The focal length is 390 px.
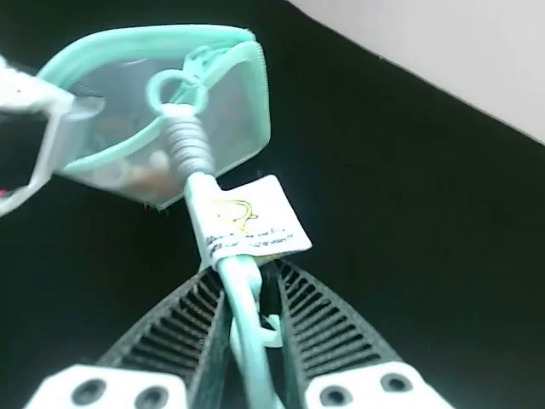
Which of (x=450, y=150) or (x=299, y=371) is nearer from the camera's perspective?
(x=299, y=371)

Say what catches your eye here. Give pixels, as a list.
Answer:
- white paper tag (251, 221)
- green cord (241, 298)

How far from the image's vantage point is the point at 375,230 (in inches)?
15.16

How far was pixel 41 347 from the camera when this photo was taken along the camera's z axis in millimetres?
341

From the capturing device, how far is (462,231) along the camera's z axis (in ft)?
1.266

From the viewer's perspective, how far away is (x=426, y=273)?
0.369m

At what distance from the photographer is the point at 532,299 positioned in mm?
360

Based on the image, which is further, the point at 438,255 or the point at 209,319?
the point at 438,255

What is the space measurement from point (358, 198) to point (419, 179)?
6.9cm

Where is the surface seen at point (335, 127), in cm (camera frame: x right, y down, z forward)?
(7.3, -8.0, 43.1)

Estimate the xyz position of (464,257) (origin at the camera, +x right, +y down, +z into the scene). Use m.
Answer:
(0.188, 0.057, 0.375)

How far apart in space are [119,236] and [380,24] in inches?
14.05

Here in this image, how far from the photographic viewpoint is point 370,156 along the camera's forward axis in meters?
0.417

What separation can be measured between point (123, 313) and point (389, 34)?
1.299 ft

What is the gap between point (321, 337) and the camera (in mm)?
93

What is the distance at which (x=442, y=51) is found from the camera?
39.9 centimetres

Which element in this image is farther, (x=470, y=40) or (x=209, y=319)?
(x=470, y=40)

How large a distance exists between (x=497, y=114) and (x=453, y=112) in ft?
0.145
